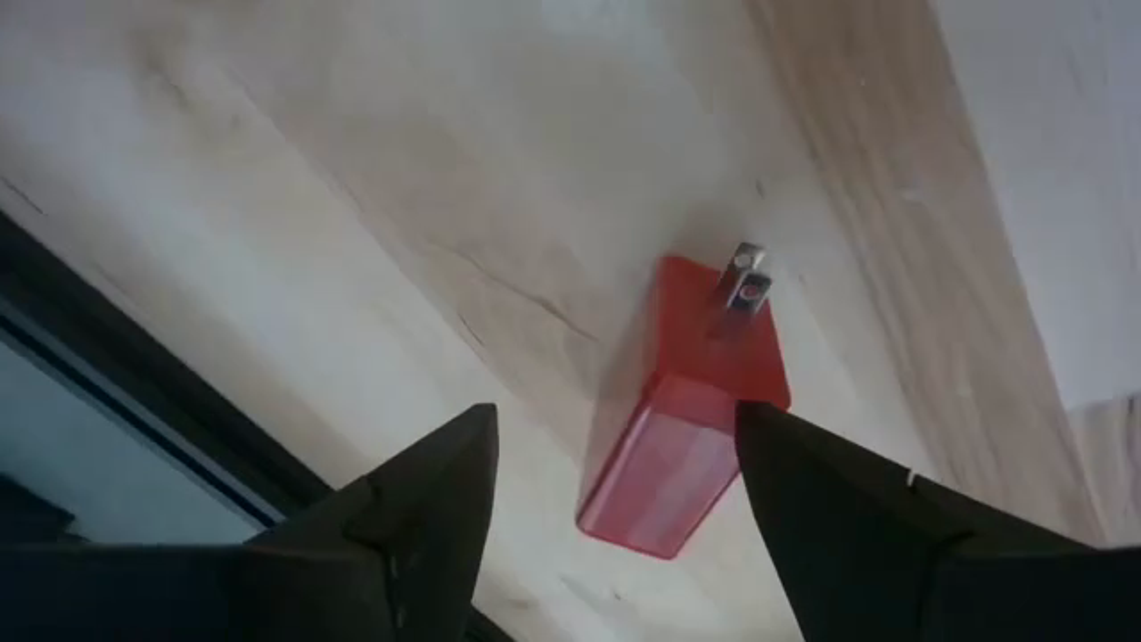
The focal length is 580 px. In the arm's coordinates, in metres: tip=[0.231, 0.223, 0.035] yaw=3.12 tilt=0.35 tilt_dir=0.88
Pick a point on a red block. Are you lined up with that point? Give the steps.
Red block: pixel (687, 428)
Where the gripper would land: (635, 392)
Gap right in the image: about 0.011 m
Gap up in the image: about -0.007 m
Image right, in the arm's axes = (cos(yaw), sin(yaw)) = (cos(3.12), sin(3.12)) = (-1.000, 0.022)
Image up, in the arm's axes = (-sin(yaw), cos(yaw)) = (-0.022, -1.000)
Move = gap right * image right + gap up * image up = 0.011 * (-1.000, 0.022) + (-0.007) * (-0.022, -1.000) = (-0.011, 0.007) m
Target = tip + move = (0.231, 0.223) + (-0.011, 0.007) = (0.220, 0.230) m
Length of the move = sqrt((-0.011)^2 + 0.007^2) = 0.013 m
Lined up (within 0.02 m)? 0.013 < 0.02, so yes
